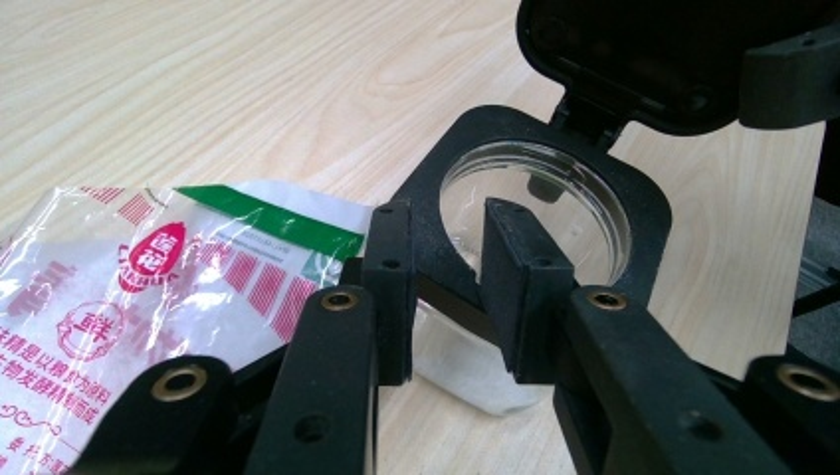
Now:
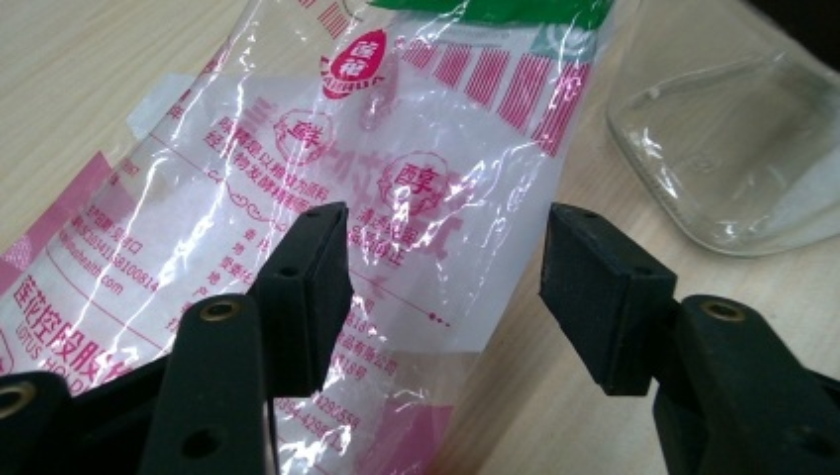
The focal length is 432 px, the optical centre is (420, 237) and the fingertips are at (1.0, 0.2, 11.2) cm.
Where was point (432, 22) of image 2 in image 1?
[229, 224]
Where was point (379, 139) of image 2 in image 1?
[167, 339]
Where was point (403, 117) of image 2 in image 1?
[192, 317]
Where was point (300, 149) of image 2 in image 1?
[87, 343]
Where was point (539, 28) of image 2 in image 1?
[310, 254]
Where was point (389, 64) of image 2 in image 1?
[184, 262]
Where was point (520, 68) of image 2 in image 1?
[291, 287]
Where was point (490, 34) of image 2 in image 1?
[275, 245]
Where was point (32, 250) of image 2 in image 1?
out of view
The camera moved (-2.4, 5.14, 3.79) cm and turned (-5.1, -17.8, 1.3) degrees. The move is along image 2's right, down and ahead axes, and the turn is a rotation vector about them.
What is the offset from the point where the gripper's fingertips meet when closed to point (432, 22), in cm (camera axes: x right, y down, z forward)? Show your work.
Match in image 1: (229, 224)
Lens distortion: small
Without the rotation = (229, 224) rotated by (5.1, 17.8, -1.3) degrees = (373, 190)
Shift in y = 190 - 22 = 168 px
Pixels from centre = 190 - 237 = -47 px
Depth = (focal length × move down - pixels from centre × move ahead) / shift = (432 × 5.14 - (-47) × 3.79) / 168 = (2220.48 - (-178.13)) / 168 = 2398.61 / 168 = 14.3 cm
Right of the camera = (x - centre x) × depth / focal length = (432 - 420) × 14.3 / 432 = 0.4 cm
Down from the camera = (y - centre y) × depth / focal length = (22 - 237) × 14.3 / 432 = -7.1 cm
Offset = (right, down, depth) - fingertips = (0.4, -7.1, 14.3) - (1.0, 0.2, 11.2) = (-0.6, -7.3, 3.1) cm
Between the fingers? no
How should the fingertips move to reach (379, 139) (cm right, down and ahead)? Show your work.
Match in image 1: (167, 339)
Lens distortion: small
Without the rotation = (167, 339) rotated by (5.1, 17.8, -1.3) degrees = (328, 293)
Shift in y = 293 - 139 = 154 px
Pixels from centre = 293 - 237 = 56 px
Depth = (focal length × move down - pixels from centre × move ahead) / shift = (432 × 5.14 - 56 × 3.79) / 154 = (2220.48 - 212.24) / 154 = 2008.24 / 154 = 13.0 cm
Right of the camera = (x - centre x) × depth / focal length = (379 - 420) × 13.0 / 432 = -1.2 cm
Down from the camera = (y - centre y) × depth / focal length = (139 - 237) × 13.0 / 432 = -2.9 cm
Offset = (right, down, depth) - fingertips = (-1.2, -2.9, 13.0) - (1.0, 0.2, 11.2) = (-2.2, -3.1, 1.8) cm
Between the fingers? no
